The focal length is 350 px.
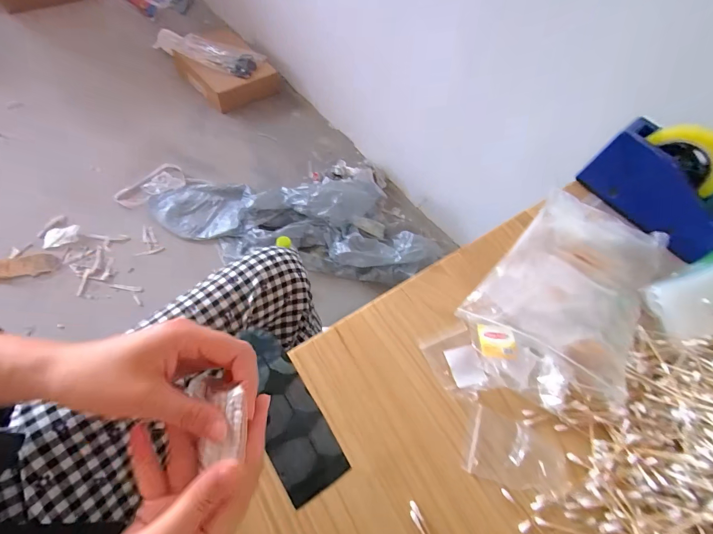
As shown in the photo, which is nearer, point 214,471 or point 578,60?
point 214,471

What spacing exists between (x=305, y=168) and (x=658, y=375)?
3.539 ft

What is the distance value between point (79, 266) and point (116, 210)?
20.2 centimetres

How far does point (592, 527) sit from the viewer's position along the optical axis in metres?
0.329

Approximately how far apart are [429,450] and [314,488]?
116mm

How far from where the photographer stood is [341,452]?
1.117 ft

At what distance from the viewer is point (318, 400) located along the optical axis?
0.366 metres

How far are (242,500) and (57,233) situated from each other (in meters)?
1.153

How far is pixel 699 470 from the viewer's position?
1.063 ft

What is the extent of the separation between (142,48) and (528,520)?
179.0 cm

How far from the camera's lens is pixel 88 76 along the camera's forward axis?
1.283m

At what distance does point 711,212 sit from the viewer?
0.457m

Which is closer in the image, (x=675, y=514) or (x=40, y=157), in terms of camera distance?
(x=675, y=514)

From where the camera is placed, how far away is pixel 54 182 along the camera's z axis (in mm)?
1144

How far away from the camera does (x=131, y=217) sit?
3.457 feet

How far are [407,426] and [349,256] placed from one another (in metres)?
0.623

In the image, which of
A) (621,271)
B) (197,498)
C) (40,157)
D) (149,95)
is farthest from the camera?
(149,95)

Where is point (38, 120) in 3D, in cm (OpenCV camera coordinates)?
(-108.8, -50.1, 119.6)

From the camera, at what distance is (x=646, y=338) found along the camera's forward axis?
1.379ft

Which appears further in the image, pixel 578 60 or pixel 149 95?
pixel 149 95

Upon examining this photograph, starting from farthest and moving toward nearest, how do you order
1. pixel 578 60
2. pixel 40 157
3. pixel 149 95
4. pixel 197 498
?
1. pixel 149 95
2. pixel 40 157
3. pixel 578 60
4. pixel 197 498

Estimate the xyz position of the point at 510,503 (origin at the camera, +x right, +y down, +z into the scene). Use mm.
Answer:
(147, 226, 333)

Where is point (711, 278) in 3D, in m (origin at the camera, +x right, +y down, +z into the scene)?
(0.457, 0.015, 0.449)
